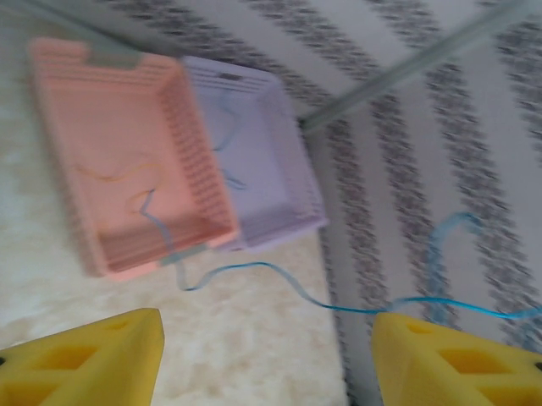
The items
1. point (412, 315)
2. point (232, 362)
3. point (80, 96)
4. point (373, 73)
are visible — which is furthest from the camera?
point (373, 73)

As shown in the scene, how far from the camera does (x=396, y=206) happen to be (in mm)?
752

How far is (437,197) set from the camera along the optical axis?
691mm

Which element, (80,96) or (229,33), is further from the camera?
(229,33)

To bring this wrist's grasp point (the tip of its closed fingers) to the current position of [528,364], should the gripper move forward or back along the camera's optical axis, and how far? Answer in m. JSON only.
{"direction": "back", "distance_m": 0.030}

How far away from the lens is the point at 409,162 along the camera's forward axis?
740 millimetres

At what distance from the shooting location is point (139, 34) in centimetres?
57.5

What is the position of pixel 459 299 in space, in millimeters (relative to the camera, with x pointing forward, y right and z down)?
(644, 379, 184)

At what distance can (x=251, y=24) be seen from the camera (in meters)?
0.595

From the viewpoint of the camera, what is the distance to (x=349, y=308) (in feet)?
2.650

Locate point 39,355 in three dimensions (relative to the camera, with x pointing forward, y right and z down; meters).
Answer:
(0.067, -0.046, 0.031)

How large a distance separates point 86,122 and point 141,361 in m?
0.477

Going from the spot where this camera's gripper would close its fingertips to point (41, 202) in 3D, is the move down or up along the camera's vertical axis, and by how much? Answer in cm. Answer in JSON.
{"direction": "up", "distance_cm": 3.8}

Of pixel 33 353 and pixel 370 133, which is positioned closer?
pixel 33 353

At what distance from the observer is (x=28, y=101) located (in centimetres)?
42.7

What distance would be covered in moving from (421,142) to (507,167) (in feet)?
0.561

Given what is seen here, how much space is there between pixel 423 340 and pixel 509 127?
0.705 metres

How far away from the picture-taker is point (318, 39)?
2.135 feet

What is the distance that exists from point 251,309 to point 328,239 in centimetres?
34.6

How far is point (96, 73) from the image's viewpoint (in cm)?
46.2

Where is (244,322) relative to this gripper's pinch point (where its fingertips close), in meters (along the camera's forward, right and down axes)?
(0.480, -0.037, 0.167)

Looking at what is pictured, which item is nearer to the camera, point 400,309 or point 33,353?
point 33,353

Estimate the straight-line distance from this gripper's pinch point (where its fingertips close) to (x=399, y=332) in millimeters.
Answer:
35

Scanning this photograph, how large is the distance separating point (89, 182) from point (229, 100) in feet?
1.172

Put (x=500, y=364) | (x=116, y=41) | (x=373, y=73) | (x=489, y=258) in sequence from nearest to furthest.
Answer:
1. (x=500, y=364)
2. (x=116, y=41)
3. (x=489, y=258)
4. (x=373, y=73)

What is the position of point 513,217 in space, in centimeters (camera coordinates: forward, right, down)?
(59.6, 44.9, 2.2)

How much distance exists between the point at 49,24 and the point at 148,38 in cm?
15.3
